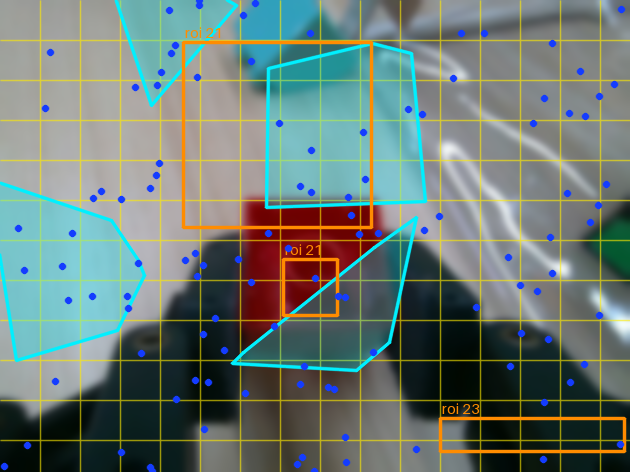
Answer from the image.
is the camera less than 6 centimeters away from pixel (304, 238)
no
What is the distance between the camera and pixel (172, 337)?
about 6.5 centimeters
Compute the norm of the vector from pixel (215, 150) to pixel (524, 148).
about 11.2 centimeters
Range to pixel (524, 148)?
about 16.3 centimeters
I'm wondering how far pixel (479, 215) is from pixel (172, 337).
about 11.2 centimeters
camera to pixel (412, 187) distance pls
about 14.8 centimeters
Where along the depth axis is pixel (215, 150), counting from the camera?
about 14.6 centimeters
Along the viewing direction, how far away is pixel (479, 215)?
about 14.5 centimeters
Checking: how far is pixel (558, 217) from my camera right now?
about 14.8 centimeters
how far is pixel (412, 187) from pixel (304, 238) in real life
about 6.6 centimeters
